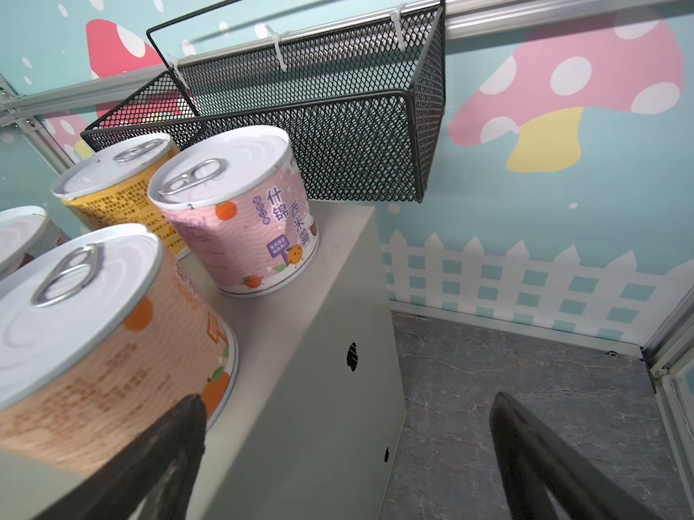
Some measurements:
Is the point at x=339, y=170 nearer to the camera than the point at x=203, y=492, or the other way round? -> the point at x=203, y=492
Estimate depth: the orange can located at x=73, y=342. -> ~8.3 cm
What depth does the camera see the point at x=437, y=278 at? -> ~52.4 cm
